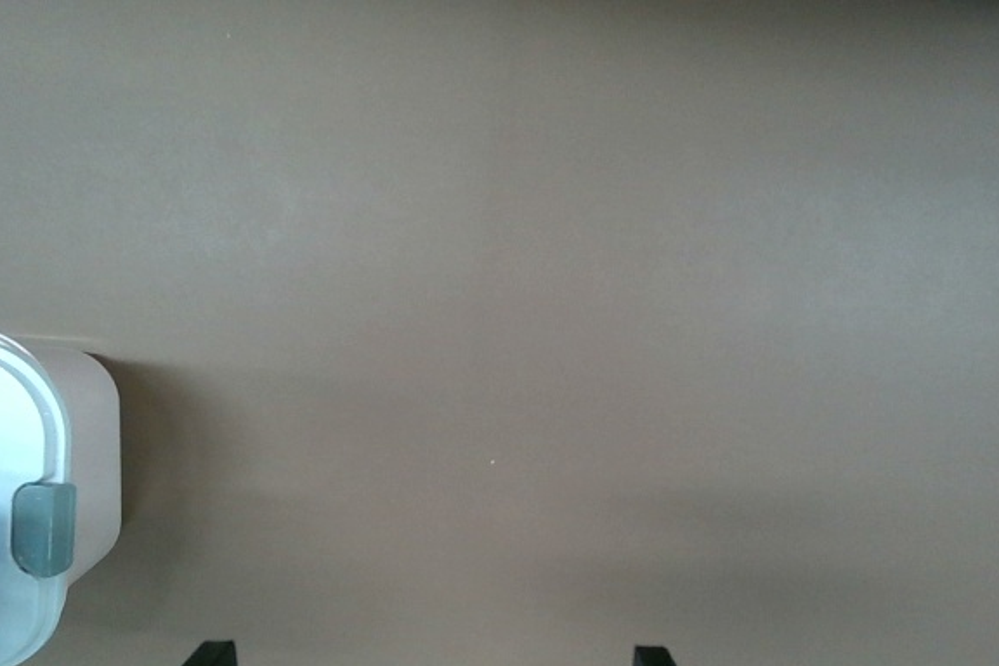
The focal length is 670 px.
What does the side clip seen at [44, 528] measure lengthwise? Answer in centimetres. 6.7 cm
Find the depth of the side clip seen at [44, 528]. Answer in centimetres. 44.7 cm
